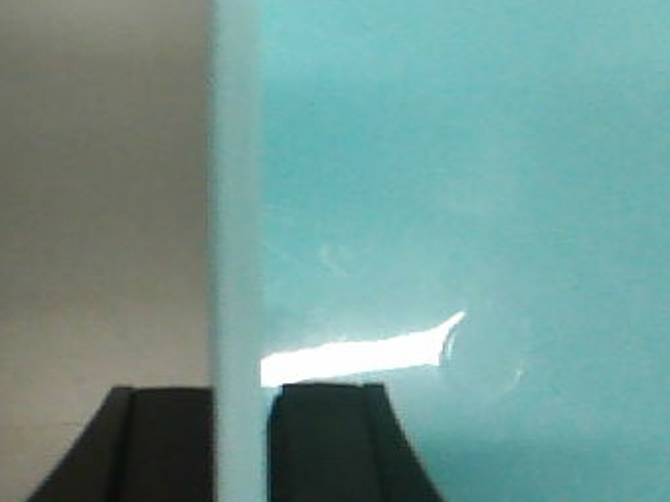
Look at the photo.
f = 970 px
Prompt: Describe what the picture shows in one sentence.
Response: Two black gripper fingers sit on either side of the pale edge of a smooth turquoise plastic-looking object, with a plain greyish-beige surface to the left.

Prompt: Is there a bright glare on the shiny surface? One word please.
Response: Yes

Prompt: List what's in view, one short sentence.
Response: A glossy turquoise object with a pale rim, two black gripper fingers and a plain greyish-beige surface.

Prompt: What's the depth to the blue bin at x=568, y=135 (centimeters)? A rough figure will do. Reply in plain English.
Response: From the lens, the blue bin at x=568, y=135 is about 20 centimetres away.

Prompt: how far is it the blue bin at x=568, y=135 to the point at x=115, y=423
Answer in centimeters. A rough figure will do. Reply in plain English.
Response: From the blue bin at x=568, y=135 to the point at x=115, y=423 it is 13 centimetres.

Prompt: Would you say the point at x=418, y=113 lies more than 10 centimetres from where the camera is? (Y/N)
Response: Y.

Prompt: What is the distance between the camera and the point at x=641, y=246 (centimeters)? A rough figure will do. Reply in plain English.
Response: In this image, the depth of the point at x=641, y=246 is roughly 20 centimetres.

